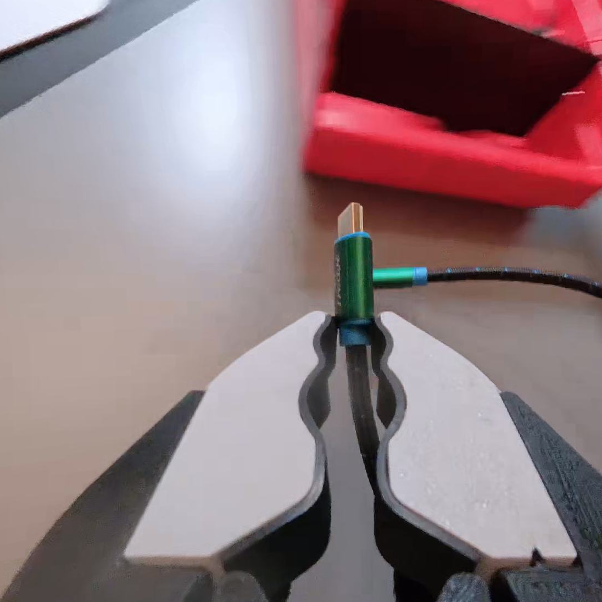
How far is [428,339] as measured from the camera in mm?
109

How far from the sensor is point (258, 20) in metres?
0.340

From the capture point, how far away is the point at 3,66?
0.270 metres

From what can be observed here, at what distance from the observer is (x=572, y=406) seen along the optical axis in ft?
0.837

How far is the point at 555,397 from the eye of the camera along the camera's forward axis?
0.838 ft

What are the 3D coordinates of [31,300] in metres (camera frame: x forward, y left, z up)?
(0.215, 0.116, -0.003)

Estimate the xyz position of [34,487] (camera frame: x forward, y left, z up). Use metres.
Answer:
(0.181, 0.102, -0.076)

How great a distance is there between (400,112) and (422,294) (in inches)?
5.64

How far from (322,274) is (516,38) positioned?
0.186m

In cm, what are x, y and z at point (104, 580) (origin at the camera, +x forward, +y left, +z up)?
(6.0, 2.6, -3.9)

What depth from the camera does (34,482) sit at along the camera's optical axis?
0.182 meters

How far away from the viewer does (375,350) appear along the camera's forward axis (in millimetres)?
119

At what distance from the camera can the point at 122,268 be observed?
0.761ft

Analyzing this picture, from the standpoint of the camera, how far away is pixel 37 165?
0.248 m
